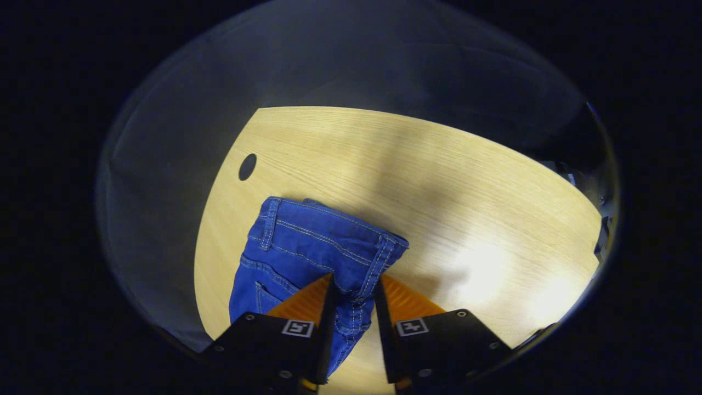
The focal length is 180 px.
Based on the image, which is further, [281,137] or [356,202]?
[281,137]

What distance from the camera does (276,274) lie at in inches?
6.09

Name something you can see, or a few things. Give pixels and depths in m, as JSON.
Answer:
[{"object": "blue denim jeans", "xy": [306, 242], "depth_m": 0.151}, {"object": "light wooden table", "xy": [439, 181], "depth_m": 0.136}]

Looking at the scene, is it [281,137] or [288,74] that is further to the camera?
[288,74]

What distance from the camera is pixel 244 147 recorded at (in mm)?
296

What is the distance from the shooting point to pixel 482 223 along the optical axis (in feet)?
0.367

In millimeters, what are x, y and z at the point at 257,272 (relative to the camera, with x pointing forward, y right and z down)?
(162, -106, 89)

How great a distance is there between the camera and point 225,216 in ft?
0.856

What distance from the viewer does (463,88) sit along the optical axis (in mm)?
340

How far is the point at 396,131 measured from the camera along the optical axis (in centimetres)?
16.5

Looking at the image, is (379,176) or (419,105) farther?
(419,105)

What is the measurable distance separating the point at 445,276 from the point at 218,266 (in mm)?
367

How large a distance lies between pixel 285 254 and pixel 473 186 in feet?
0.614

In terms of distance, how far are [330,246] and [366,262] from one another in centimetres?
3.5

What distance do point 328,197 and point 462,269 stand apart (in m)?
0.145

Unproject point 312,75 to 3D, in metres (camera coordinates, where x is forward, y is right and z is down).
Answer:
(0.317, -0.099, -0.356)

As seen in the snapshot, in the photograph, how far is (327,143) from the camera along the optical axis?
0.198 metres

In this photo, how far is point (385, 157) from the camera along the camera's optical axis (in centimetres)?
16.2
